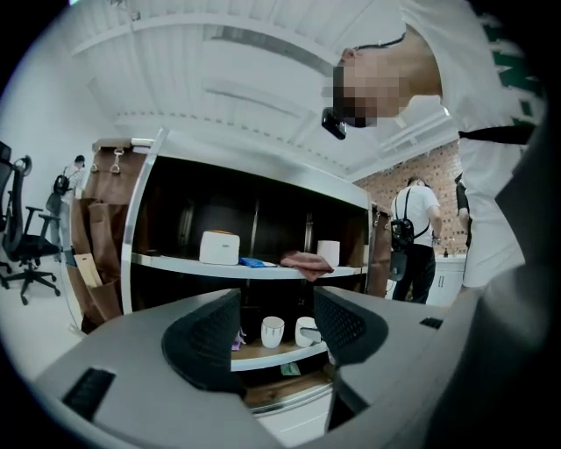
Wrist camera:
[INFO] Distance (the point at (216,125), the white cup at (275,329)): 304.2 cm.
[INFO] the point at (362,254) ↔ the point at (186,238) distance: 84.4 cm.
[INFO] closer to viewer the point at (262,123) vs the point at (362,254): The point at (362,254).
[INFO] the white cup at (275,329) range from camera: 36.5 cm.
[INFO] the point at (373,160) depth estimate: 254.6 cm.
